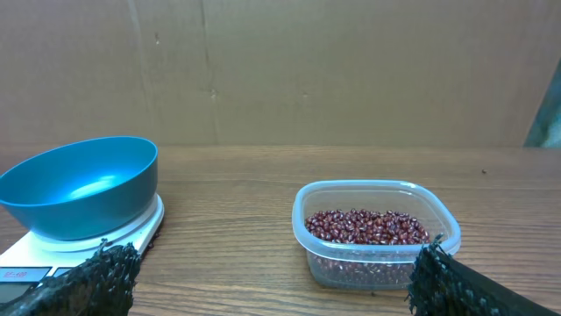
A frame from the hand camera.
Input: After a quarter turn to the right, which edge would the scale at pixel 39,257 be closer to, the bottom or top?
1. top 2. bottom
Output: 1.
Input: Suppose the image is cut in two down the middle and only the left piece is saved. Is the part of the blue bowl at pixel 81,188 in the saved piece?
1. yes 2. no
Output: 1.
